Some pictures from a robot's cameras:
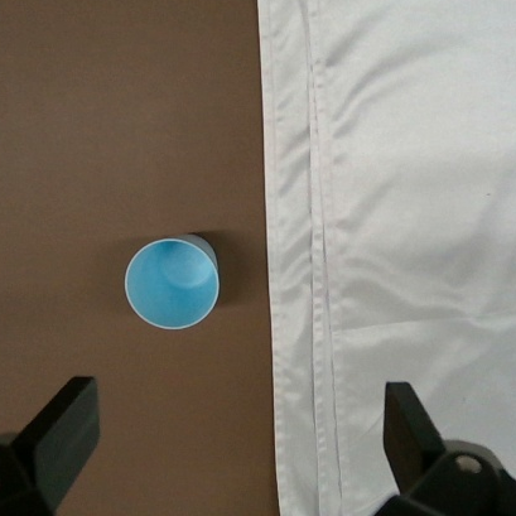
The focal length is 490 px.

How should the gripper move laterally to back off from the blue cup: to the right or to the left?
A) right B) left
A
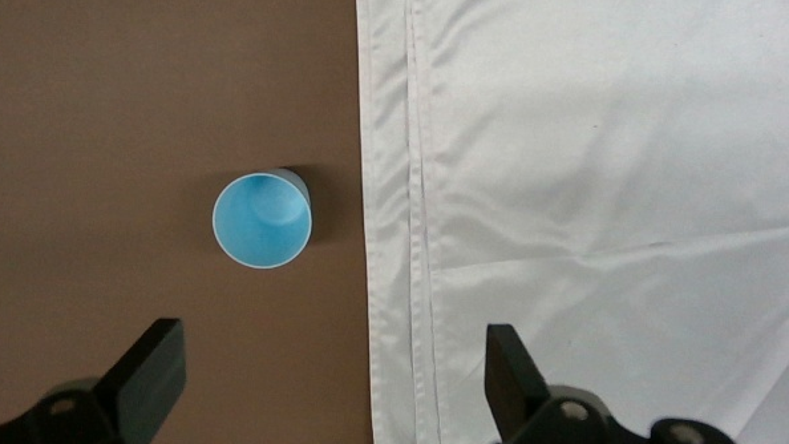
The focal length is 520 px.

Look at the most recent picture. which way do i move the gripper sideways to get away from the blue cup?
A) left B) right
B
